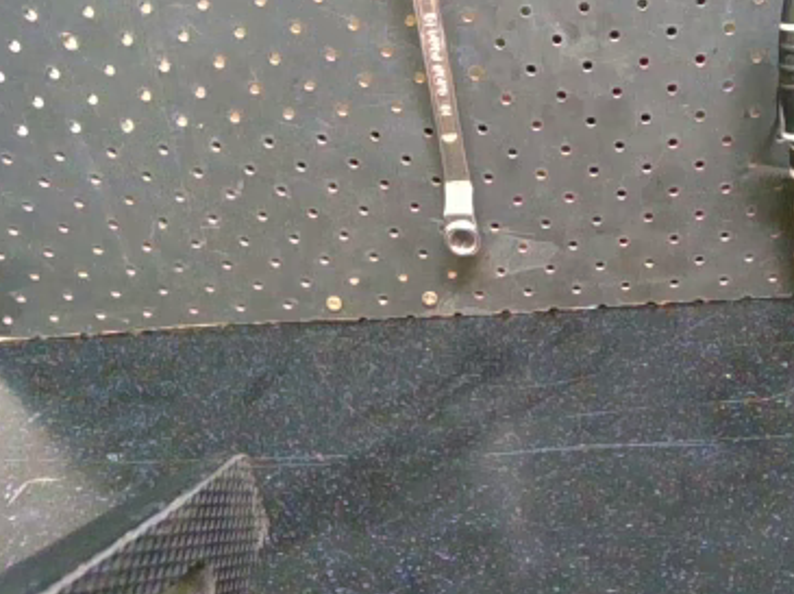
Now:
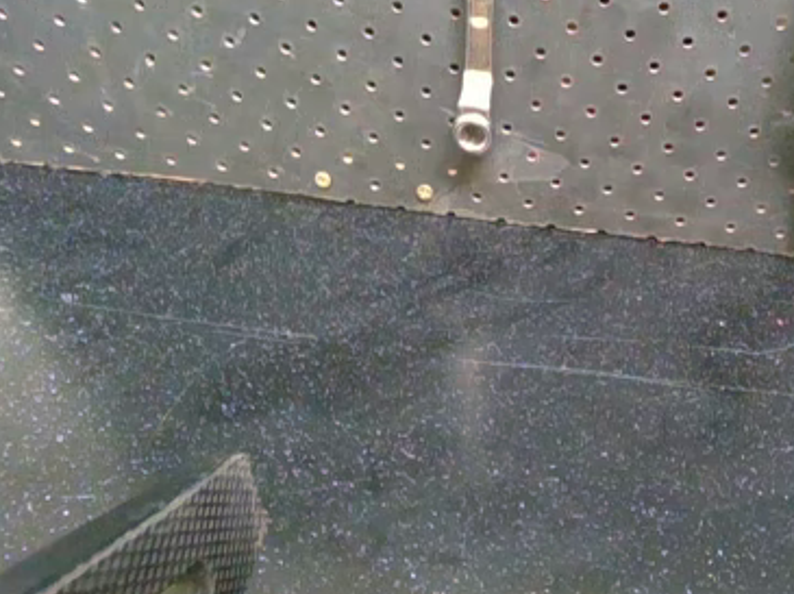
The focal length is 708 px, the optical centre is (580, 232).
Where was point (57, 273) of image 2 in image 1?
[102, 435]
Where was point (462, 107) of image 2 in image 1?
[448, 216]
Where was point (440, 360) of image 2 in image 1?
[463, 458]
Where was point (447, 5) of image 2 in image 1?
[419, 126]
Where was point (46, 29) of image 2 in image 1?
[69, 213]
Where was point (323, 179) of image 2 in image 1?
[334, 303]
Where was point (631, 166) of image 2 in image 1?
[617, 240]
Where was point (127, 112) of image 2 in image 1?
[148, 273]
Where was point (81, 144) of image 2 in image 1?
[111, 309]
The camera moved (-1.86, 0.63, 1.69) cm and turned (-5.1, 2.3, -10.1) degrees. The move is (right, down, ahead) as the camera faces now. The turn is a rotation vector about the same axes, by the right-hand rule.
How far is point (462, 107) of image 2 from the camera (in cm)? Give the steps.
Match in image 1: (448, 216)
Lens distortion: small
With the camera's turn undone = (448, 216) rotated by (5.1, -2.3, 10.1) degrees = (428, 127)
Shift in x = 428 - 462 = -34 px
Pixels from centre = 428 - 580 = -152 px
Depth = (focal length * move right - pixels from centre * move ahead) / shift = (708 * (-1.86) - (-152) * 1.69) / (-34) = (-1316.88 - (-256.88)) / (-34) = -1060 / (-34) = 31.2 cm
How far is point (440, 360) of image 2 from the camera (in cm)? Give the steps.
Match in image 1: (463, 458)
Lens distortion: small
With the camera's turn undone = (463, 458) rotated by (5.1, -2.3, 10.1) degrees = (405, 366)
Shift in x = 405 - 440 = -35 px
Pixels from centre = 405 - 580 = -175 px
Depth = (focal length * move right - pixels from centre * move ahead) / shift = (708 * (-1.86) - (-175) * 1.69) / (-35) = (-1316.88 - (-295.75)) / (-35) = -1021.13 / (-35) = 29.2 cm
